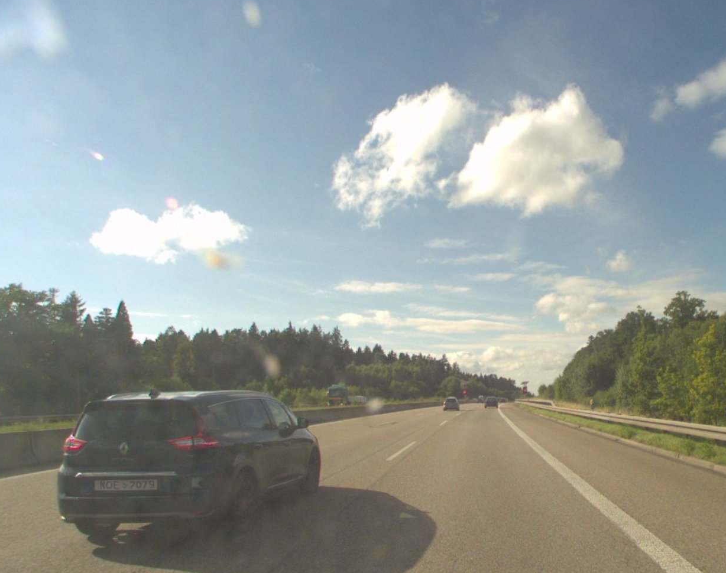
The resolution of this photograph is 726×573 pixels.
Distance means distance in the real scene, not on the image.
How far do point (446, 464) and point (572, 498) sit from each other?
4919 mm

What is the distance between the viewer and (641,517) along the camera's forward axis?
6.17 meters

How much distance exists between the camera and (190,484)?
17.4 feet

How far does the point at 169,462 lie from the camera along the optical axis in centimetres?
485

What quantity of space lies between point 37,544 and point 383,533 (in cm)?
315

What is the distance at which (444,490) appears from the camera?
8835 millimetres

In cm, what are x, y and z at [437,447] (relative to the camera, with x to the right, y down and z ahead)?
(221, 466, 1629)

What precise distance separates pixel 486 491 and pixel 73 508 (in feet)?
19.2

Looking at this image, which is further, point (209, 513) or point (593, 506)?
point (593, 506)

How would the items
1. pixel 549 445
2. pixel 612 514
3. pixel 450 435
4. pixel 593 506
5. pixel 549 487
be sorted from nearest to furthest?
pixel 612 514, pixel 593 506, pixel 549 487, pixel 549 445, pixel 450 435

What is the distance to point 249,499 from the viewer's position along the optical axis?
647 cm

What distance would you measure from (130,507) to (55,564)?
0.58 m

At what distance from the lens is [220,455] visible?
6.07 metres

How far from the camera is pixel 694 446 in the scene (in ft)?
40.3

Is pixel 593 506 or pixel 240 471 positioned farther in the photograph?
pixel 593 506

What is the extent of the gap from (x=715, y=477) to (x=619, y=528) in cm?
473

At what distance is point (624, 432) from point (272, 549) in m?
16.2

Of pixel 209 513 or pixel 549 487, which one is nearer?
pixel 209 513

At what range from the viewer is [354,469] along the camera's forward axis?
11.8 metres

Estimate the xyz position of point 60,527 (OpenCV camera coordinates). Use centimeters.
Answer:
(-217, 176, 441)

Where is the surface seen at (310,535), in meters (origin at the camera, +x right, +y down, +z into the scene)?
(-0.56, 2.68, 6.09)

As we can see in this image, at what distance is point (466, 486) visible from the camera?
9.03 metres

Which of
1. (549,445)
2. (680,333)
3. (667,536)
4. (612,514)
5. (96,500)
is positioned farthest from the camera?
(680,333)
